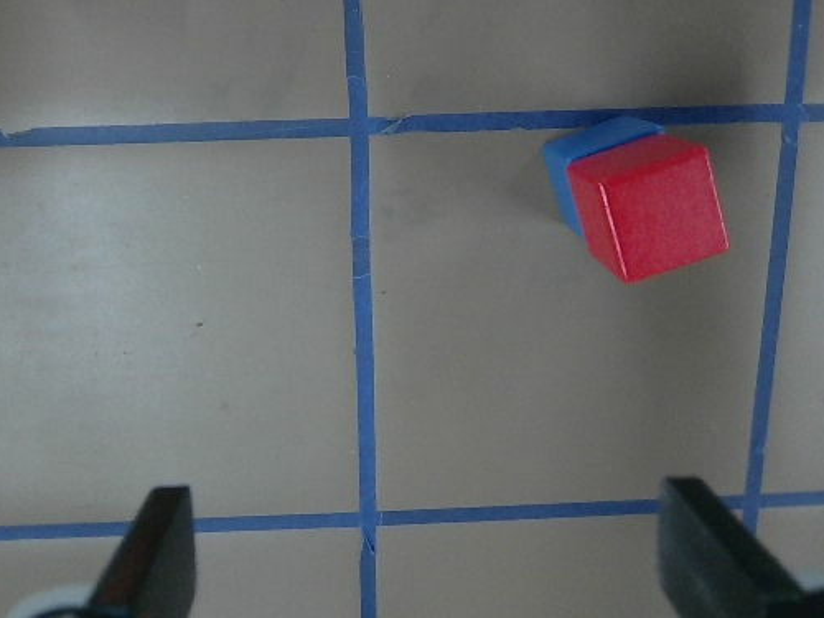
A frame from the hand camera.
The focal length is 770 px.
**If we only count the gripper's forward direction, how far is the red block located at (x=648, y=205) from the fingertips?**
17.5 cm.

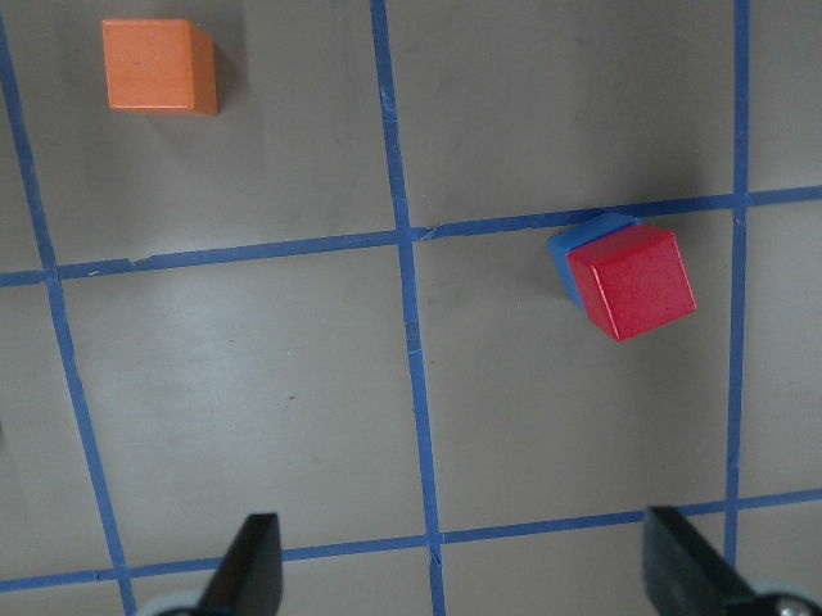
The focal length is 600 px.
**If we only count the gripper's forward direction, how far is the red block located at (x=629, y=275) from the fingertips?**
17.7 cm.

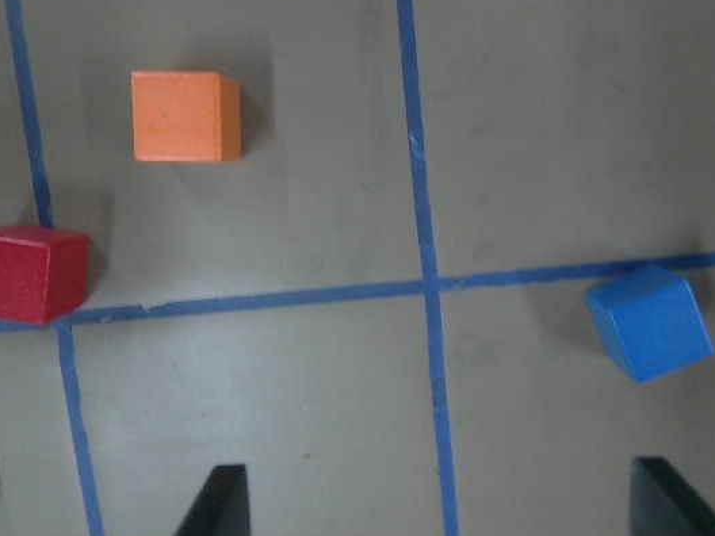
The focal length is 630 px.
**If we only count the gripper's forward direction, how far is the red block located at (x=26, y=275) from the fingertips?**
20.0 cm.

